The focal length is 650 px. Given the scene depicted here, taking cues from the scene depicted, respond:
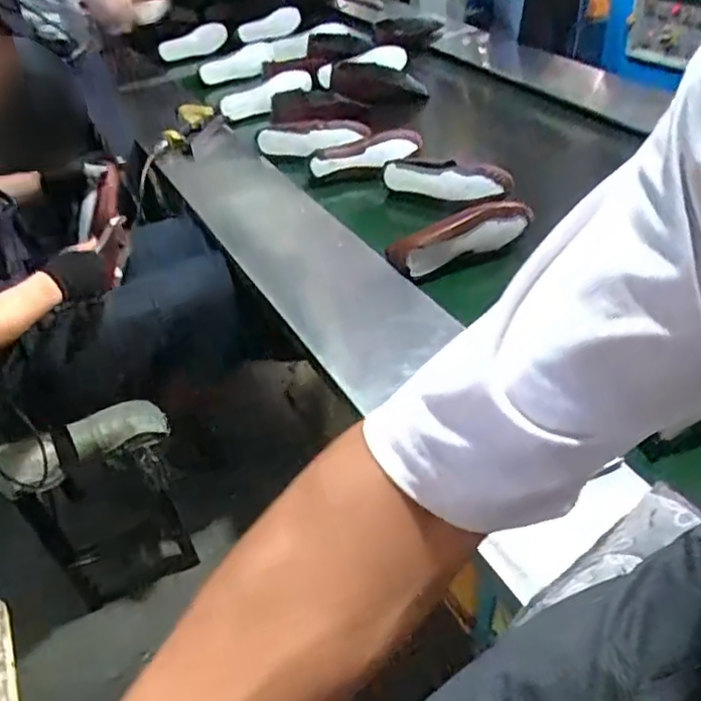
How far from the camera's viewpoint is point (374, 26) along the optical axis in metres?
2.498

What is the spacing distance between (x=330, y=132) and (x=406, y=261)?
22.29 inches

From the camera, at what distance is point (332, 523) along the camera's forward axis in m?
0.286

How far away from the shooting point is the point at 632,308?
0.832 feet

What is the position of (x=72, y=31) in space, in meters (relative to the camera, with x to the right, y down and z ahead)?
(-0.688, -0.787, 1.616)

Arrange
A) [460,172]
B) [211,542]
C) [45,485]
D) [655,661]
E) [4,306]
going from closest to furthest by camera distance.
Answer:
[655,661], [4,306], [45,485], [460,172], [211,542]

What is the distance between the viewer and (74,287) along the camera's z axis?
3.742 feet

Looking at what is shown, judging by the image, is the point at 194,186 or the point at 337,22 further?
the point at 337,22

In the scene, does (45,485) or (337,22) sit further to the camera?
(337,22)

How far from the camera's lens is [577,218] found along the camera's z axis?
296mm

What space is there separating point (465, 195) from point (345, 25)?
1.341 meters

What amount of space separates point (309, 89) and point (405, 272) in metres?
1.034

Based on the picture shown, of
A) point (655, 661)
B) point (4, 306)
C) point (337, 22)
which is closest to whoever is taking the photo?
point (655, 661)

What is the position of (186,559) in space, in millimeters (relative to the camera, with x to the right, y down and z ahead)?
(-377, 482, 1510)

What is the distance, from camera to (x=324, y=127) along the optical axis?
1.577 metres

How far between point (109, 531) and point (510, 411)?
1.277m

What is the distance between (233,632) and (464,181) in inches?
48.21

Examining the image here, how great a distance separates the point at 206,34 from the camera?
240.4cm

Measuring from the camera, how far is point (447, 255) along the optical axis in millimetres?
1168

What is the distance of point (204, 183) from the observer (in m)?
1.649

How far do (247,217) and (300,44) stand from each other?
121.0 centimetres

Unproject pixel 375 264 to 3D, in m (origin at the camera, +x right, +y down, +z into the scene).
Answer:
(0.045, -0.158, 1.202)

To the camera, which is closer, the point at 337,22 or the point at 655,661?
the point at 655,661
